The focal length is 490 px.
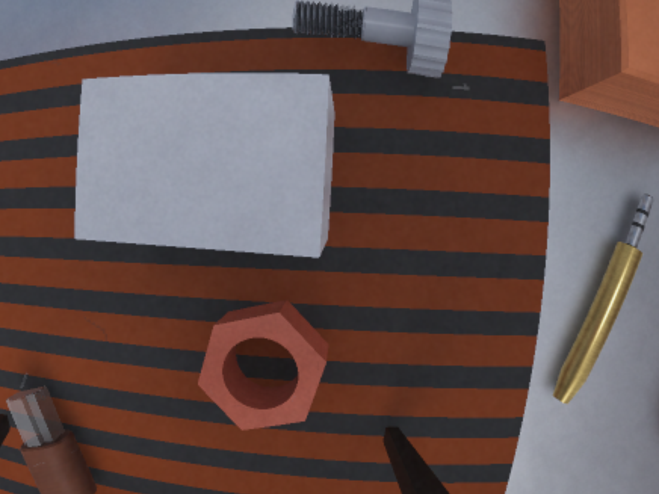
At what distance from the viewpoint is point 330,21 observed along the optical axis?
0.318 feet

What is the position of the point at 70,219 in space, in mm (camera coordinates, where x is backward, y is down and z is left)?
(-116, -7, 67)

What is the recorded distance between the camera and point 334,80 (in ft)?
0.36

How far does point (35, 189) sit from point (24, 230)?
0.040ft

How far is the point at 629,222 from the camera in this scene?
4.42 inches

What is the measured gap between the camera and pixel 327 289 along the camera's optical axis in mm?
116

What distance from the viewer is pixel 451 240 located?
11.4 cm

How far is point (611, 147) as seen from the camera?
11.1 centimetres

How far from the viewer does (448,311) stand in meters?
0.12

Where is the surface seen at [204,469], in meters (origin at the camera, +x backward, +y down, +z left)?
(-0.122, 0.061, 0.032)

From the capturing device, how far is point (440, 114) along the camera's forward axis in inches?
4.37

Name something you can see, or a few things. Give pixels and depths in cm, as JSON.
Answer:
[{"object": "nut", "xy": [250, 395], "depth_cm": 11.1}, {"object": "bolt", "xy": [389, 27], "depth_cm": 9.7}, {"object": "block", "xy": [207, 160], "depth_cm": 7.7}, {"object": "plug", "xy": [50, 449], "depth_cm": 11.1}]
